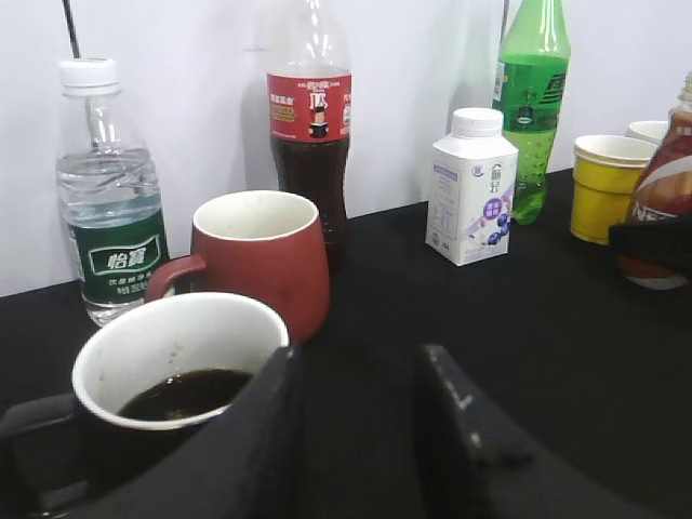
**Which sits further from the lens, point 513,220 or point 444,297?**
point 513,220

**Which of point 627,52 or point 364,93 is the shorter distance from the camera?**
point 364,93

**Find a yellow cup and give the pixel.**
606,184

